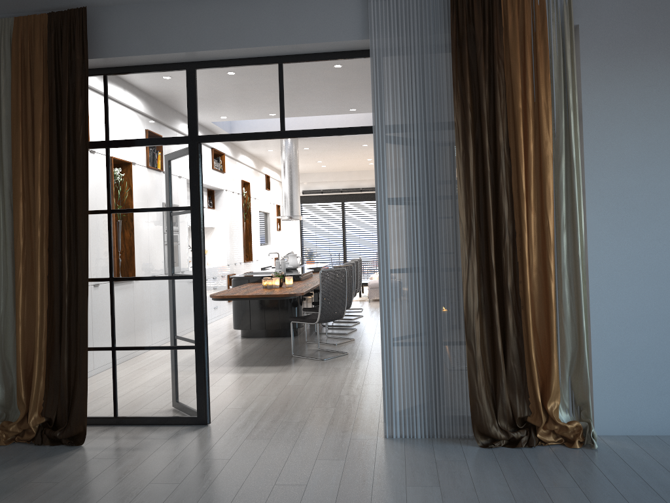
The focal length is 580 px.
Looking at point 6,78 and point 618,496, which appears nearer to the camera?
point 618,496

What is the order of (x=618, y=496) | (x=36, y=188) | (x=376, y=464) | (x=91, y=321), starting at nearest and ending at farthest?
(x=618, y=496) < (x=376, y=464) < (x=36, y=188) < (x=91, y=321)

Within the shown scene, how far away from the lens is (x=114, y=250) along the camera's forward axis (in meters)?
4.39

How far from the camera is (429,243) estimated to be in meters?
3.90

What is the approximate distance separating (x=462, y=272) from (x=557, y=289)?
655 mm

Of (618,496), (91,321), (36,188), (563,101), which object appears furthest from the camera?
(91,321)

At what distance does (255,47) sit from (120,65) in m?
1.09

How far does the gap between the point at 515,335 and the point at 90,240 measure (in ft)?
10.4

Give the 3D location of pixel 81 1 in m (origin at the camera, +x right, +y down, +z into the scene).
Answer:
(-1.79, -1.65, 4.08)

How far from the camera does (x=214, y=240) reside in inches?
437

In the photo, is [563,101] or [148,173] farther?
[148,173]

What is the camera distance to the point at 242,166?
1244cm

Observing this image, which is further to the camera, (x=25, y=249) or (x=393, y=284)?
(x=25, y=249)

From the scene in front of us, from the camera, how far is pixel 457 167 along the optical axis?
373 cm

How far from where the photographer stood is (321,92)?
423cm

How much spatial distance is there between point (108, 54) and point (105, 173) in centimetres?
87

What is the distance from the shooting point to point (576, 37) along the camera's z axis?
3.90 metres

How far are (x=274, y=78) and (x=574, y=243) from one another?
7.82 feet

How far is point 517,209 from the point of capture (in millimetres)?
3782

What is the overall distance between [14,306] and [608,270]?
162 inches

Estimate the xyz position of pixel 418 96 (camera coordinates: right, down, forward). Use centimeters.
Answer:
(56, -94, 389)

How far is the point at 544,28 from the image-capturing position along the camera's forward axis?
3.79 metres

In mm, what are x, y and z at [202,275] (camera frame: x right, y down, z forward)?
(-981, 289, 4294)
